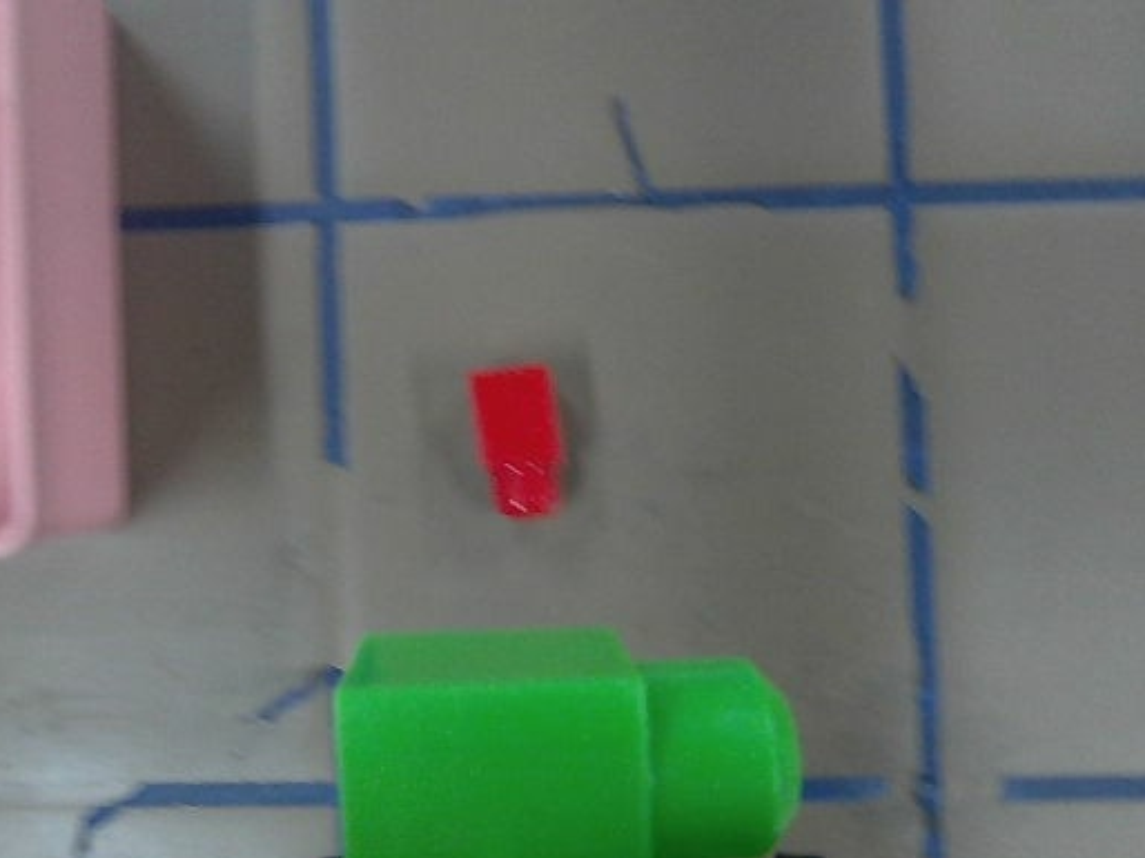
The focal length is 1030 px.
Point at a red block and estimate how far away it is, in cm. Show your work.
Pixel: (515, 400)
Edges: (511, 368), (530, 516)
Span in pixels = sqrt((530 - 511)**2 + (516 - 368)**2) = 149 px
Physical span ~ 5.8 cm
Depth = focal length * physical span / span in pixels = 1030 * 5.8 / 149 = 40.1 cm
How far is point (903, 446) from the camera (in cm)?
42.2
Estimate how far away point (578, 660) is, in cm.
13.8
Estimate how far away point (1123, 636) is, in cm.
41.8
